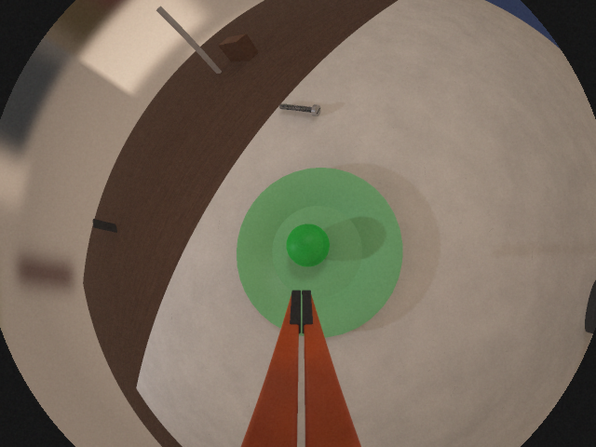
the depth at the bolt seen at column 303, row 109? Roughly is fine.
21 centimetres
distance camera the ball seen at column 307, row 245
Roughly is fine.
15 centimetres
Estimate the camera's range to the plate seen at column 349, row 260. Roughly is fine.
17 centimetres
delta depth the point at column 205, row 236 vs the point at column 250, row 341? Roughly is fine.
5 centimetres
Depth of the point at column 426, row 167 from the viewer? Roughly is fine.
16 centimetres
